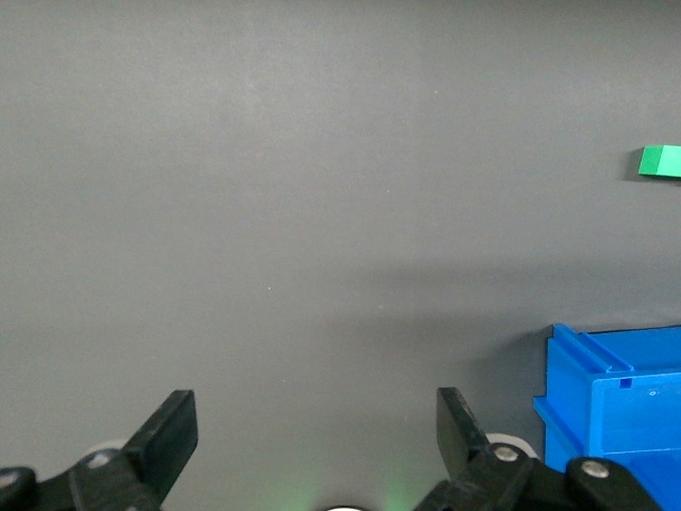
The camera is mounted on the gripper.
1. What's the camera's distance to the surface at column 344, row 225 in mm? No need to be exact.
about 555 mm
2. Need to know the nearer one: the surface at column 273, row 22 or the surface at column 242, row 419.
the surface at column 273, row 22
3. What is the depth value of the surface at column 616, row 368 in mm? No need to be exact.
about 468 mm
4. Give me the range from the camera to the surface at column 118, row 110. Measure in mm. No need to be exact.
about 524 mm
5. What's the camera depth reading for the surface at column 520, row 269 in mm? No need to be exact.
about 567 mm
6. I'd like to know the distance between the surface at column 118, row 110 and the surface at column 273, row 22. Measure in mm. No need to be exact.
about 227 mm
